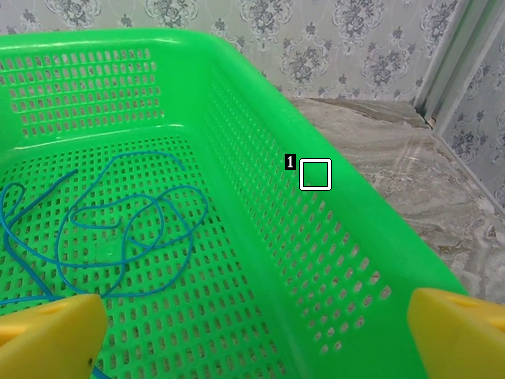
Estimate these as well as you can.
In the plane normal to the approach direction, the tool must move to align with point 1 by 3 cm to the right and 1 cm up.
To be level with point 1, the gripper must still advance 8 cm.
